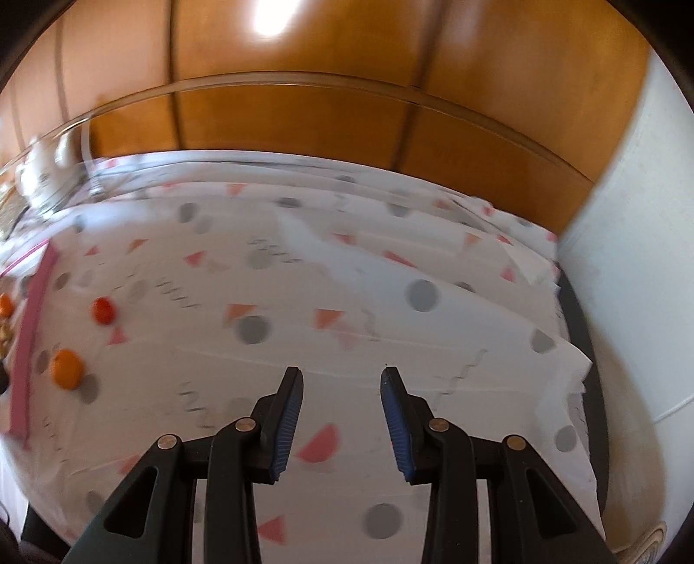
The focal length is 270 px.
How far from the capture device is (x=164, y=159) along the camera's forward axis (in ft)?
1.161

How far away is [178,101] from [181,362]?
1.396 feet

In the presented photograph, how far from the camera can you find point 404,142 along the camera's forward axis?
1.128ft

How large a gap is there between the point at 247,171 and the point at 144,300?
0.235 meters

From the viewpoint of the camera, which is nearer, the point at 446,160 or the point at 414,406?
the point at 414,406

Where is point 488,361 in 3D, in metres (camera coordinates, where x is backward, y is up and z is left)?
(-0.232, -0.058, -0.146)

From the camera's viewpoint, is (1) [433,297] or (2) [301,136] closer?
(1) [433,297]

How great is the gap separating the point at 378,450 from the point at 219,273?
0.231m

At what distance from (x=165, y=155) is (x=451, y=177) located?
19.83 inches

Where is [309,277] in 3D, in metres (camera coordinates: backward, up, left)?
(-0.277, 0.026, 0.033)

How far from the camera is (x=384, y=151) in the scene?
362 millimetres

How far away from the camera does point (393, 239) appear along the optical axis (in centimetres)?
31.1

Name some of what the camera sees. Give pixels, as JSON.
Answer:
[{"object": "orange", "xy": [66, 368]}, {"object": "white wall", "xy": [628, 260]}]

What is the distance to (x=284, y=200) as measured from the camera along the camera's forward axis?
1.021 ft

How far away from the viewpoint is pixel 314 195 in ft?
1.011

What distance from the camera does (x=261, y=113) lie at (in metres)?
0.322

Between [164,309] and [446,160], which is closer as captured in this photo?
[164,309]

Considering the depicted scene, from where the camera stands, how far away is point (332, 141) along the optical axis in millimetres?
358
